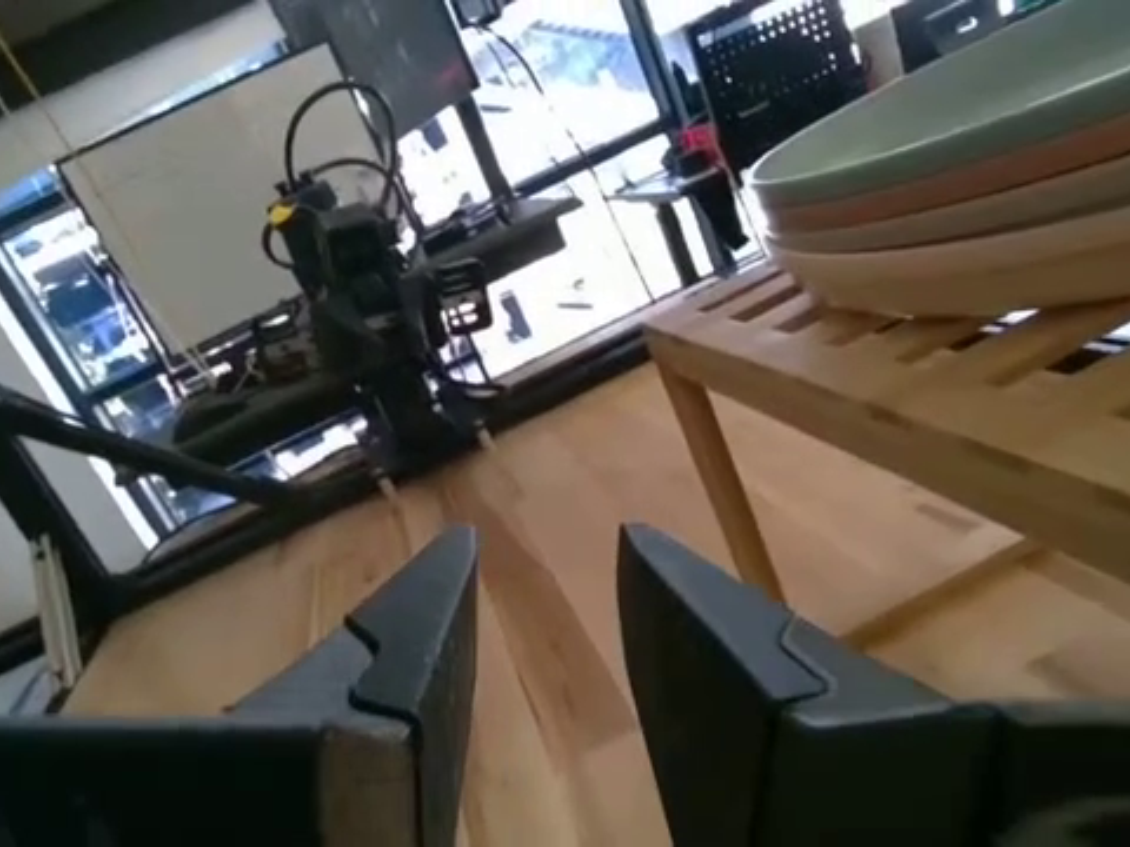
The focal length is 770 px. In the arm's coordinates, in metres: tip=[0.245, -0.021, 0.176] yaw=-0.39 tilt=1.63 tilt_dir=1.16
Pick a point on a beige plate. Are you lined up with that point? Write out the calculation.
Beige plate: at (1128, 250)
Where the gripper would land if lowered vertically: below the image
Offset right in the image ≈ 0.120 m
Offset up in the image ≈ 0.049 m
Image right, in the arm's axes = (cos(yaw), sin(yaw)) = (cos(-0.39), sin(-0.39)) = (0.925, -0.380)
Image up, in the arm's axes = (-sin(yaw), cos(yaw)) = (0.380, 0.925)
Move = offset right * image right + offset up * image up = 0.120 * (0.925, -0.380) + 0.049 * (0.380, 0.925) = (0.130, 0.000) m
New position = tip + move = (0.245, -0.021) + (0.130, 0.000) = (0.375, -0.021) m
Distance to move = sqrt(0.130^2 + 0.000^2) = 0.130 m
Lined up (within 0.02 m)? 0.130 >= 0.02, so no
